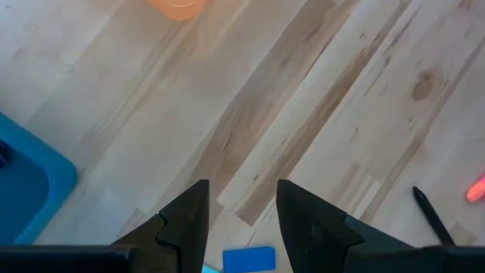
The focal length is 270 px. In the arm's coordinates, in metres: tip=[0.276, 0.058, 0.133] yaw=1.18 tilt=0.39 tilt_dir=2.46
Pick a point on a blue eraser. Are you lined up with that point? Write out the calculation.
Blue eraser: pixel (248, 260)
Where the gripper would land: (216, 170)
Gap right in the image ~ 0.030 m
Gap up in the image ~ -0.087 m
Image right, in the arm's axes = (cos(yaw), sin(yaw)) = (cos(1.18), sin(1.18)) = (0.381, 0.925)
Image up, in the arm's axes = (-sin(yaw), cos(yaw)) = (-0.925, 0.381)
Move = gap right * image right + gap up * image up = 0.030 * (0.381, 0.925) + (-0.087) * (-0.925, 0.381) = (0.092, -0.005) m
Target = tip + move = (0.276, 0.058) + (0.092, -0.005) = (0.368, 0.053) m
Distance to move = sqrt(0.092**2 + (-0.005)**2) = 0.092 m
Lined up (within 0.02 m)? 0.092 >= 0.02, so no
